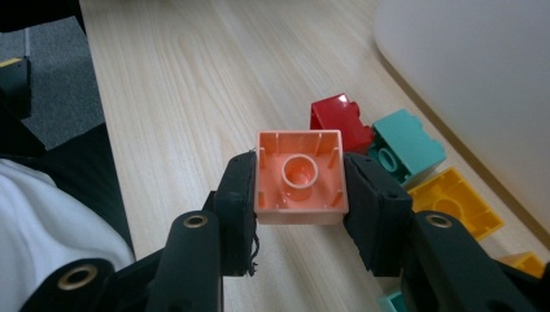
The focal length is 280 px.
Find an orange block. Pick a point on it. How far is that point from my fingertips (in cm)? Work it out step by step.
Where the fingertips would meet: at (296, 172), depth ≈ 11.2 cm
Orange block: at (300, 196), depth ≈ 9.7 cm
Forward = object depth − fingertip depth = 9.7 − 11.2 = -1.5 cm
Right of the fingertips ≈ 0.0 cm
Down from the fingertips ≈ 0.8 cm
Total distance = √(forward² + right² + down²) = √((-1.5)² + 0.0² + 0.8²) = 1.7 cm
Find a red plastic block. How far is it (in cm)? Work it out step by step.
Pixel: (335, 112)
Edges: (314, 102), (373, 141)
Size in pixels = √((373 − 314)² + (141 − 102)²) = 71 px
True size ≈ 3.5 cm
Depth = focal length × true size ÷ size in pixels = 280 × 3.5 ÷ 71 = 13.8 cm
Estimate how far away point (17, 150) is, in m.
0.306
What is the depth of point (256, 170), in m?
0.096
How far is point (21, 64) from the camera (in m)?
1.068
